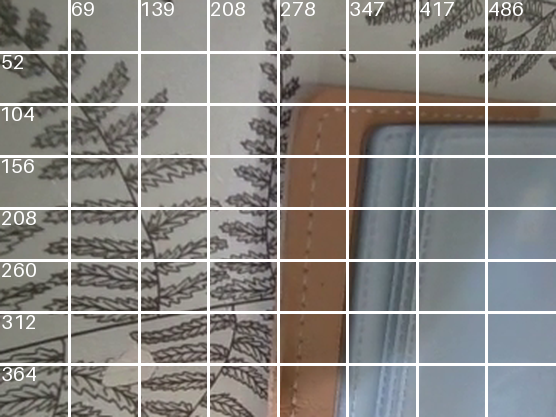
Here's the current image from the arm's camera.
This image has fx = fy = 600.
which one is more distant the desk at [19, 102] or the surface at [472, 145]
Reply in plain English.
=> The surface at [472, 145], I'd say.
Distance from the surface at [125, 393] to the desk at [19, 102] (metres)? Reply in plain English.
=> I get 0.043 meters.
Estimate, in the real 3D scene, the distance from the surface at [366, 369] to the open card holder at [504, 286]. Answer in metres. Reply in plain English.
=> Estimated: 0.033 meters.
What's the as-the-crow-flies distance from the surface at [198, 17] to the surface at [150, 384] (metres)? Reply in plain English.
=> roughly 0.053 meters
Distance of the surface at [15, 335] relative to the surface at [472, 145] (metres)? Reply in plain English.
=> Close to 0.073 meters.
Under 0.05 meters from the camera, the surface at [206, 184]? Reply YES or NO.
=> NO.
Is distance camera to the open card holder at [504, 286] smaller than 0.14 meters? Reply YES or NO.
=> YES.
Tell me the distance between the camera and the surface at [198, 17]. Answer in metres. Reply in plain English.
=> It's 0.080 meters away.
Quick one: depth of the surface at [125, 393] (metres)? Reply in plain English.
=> Maybe 0.087 meters.
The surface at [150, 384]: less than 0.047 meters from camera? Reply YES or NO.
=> NO.
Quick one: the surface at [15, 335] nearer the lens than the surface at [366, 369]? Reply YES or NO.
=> YES.
